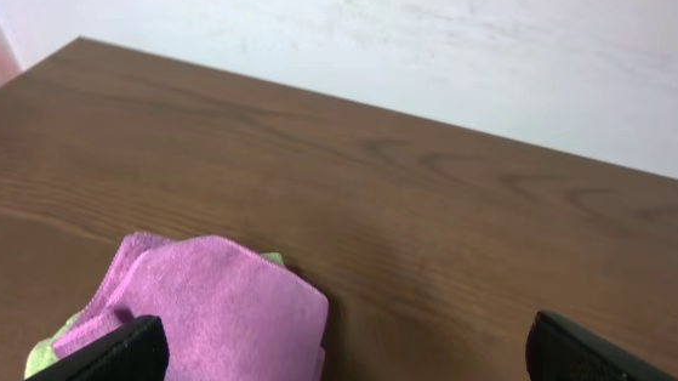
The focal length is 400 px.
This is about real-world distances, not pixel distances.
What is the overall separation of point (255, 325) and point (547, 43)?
0.539 m

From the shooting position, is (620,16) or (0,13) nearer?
(620,16)

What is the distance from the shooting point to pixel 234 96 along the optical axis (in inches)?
23.61

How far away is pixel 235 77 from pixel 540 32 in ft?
1.496

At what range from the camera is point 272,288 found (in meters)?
0.271

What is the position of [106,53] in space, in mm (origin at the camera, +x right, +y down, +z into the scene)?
(-376, -220, 633)

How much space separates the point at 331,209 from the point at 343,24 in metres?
0.295

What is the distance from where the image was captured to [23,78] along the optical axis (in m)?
0.564

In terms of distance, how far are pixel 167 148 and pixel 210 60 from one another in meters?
0.232

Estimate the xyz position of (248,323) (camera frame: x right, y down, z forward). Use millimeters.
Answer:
(-59, 87, 256)

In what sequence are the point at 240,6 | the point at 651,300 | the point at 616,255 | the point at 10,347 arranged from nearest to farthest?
1. the point at 10,347
2. the point at 651,300
3. the point at 616,255
4. the point at 240,6

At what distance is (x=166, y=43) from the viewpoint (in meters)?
0.662

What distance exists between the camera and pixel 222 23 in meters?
0.621

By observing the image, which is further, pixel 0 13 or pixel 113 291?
pixel 0 13

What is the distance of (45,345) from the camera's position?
11.29 inches

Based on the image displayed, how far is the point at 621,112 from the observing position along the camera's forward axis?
579 millimetres

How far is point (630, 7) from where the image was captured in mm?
498
